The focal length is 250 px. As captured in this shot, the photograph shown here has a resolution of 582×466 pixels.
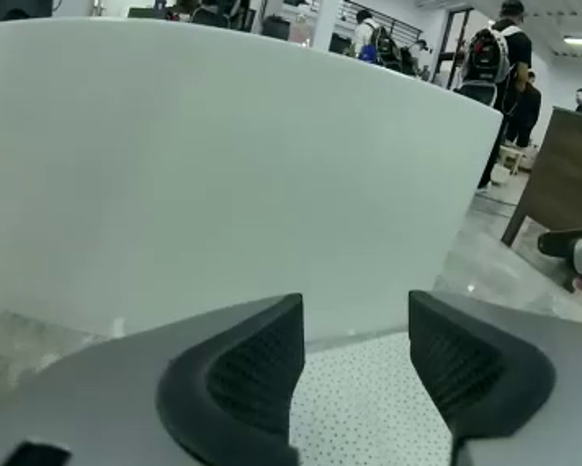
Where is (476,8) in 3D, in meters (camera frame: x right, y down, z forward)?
(2.836, -3.553, 2.162)

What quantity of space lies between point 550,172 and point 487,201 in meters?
0.92

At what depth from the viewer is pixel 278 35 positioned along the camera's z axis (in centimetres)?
251.2

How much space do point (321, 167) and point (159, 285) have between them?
0.33 m

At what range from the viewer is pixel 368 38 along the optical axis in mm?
1947

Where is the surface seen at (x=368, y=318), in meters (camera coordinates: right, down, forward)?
(0.172, 0.204, 0.560)

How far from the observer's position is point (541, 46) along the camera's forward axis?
7.698ft

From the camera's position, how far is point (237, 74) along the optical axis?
0.26m

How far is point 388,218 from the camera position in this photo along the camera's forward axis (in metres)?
0.40

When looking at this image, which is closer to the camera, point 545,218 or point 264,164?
point 264,164

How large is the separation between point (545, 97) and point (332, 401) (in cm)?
659.0

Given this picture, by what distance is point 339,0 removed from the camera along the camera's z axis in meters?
2.14

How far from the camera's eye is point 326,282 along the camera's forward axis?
0.47 m

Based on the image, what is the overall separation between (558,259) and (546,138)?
705 millimetres

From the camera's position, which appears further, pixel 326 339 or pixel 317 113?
pixel 326 339

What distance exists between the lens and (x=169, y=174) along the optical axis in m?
0.32

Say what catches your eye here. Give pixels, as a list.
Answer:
- mat [353, 443]

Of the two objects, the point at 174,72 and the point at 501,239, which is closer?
the point at 174,72
